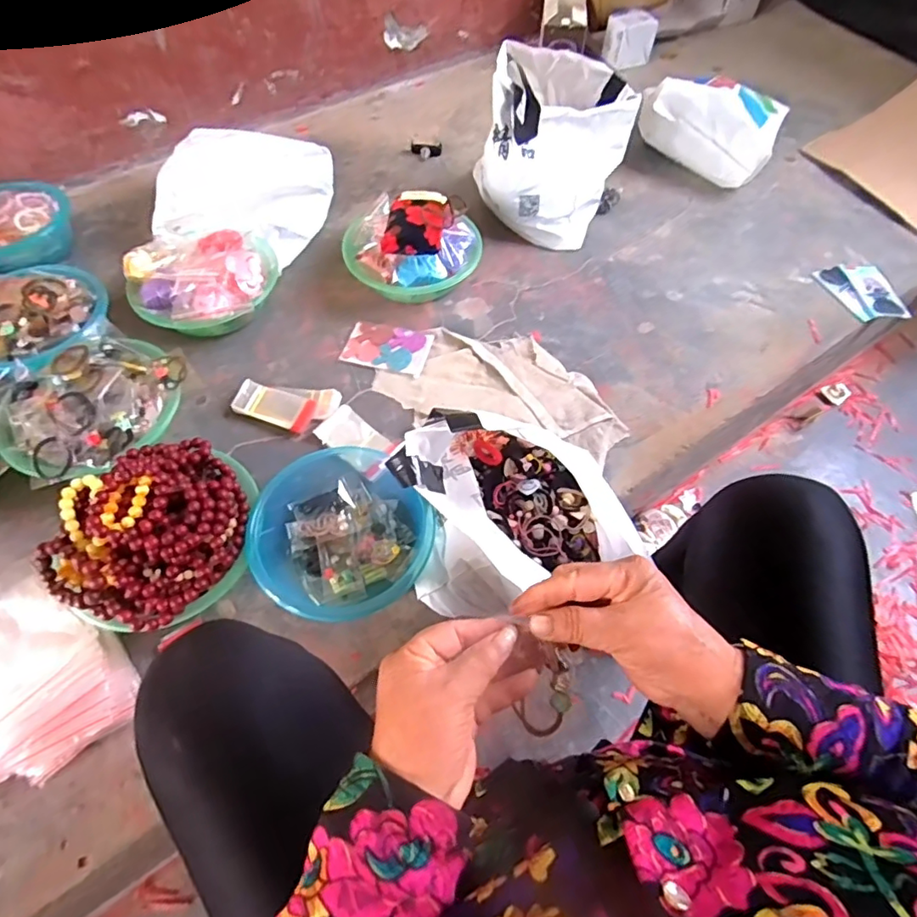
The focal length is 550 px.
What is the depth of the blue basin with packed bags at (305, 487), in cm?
71.3
